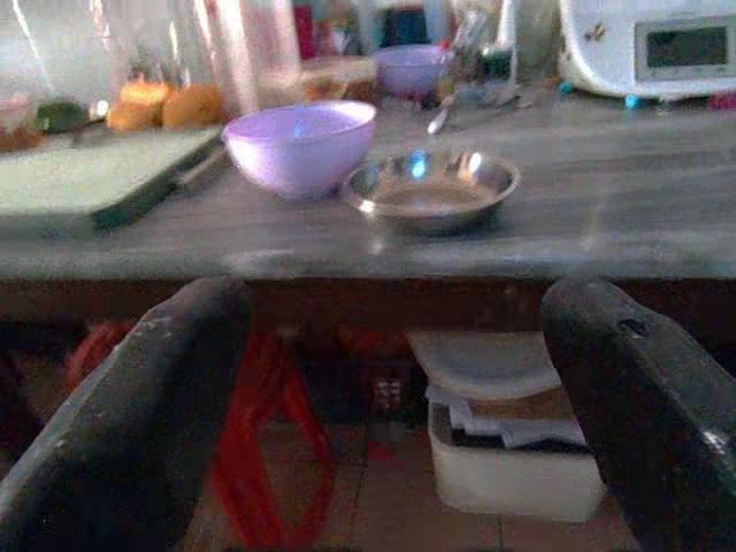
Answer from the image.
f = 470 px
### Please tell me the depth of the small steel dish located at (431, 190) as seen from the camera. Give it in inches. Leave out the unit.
15.3

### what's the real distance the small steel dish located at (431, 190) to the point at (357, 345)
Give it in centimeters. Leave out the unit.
61.4

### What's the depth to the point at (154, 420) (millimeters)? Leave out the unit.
61

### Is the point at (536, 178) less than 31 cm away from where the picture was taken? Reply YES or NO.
NO

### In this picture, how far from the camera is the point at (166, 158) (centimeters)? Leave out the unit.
48.6

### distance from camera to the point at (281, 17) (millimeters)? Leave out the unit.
583

